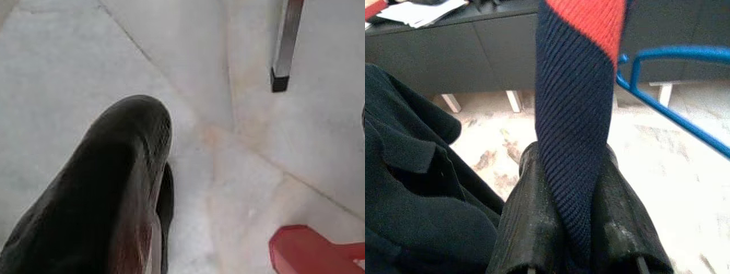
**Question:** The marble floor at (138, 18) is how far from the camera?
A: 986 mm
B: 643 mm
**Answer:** B

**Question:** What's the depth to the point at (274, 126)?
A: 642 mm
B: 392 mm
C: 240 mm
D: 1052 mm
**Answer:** A

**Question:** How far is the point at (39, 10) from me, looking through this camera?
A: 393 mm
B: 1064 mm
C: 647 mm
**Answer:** C

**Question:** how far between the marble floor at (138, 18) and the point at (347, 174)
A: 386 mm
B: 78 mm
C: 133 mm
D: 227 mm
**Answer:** A

